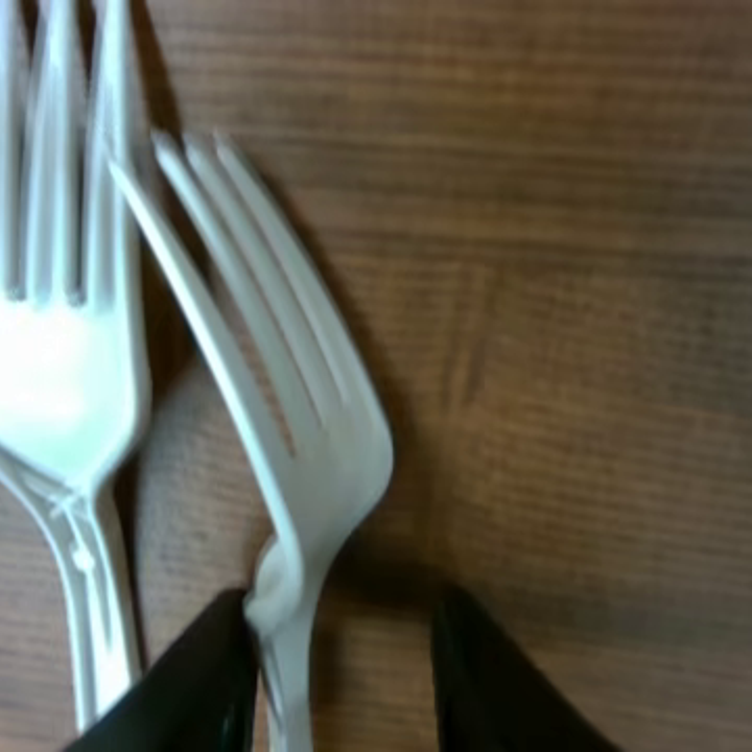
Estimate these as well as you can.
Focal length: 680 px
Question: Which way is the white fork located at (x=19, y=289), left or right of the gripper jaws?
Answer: left

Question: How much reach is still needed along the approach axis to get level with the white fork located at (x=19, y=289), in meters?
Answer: 0.007

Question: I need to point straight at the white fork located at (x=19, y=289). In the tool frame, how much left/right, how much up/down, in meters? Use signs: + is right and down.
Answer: -0.039, -0.046

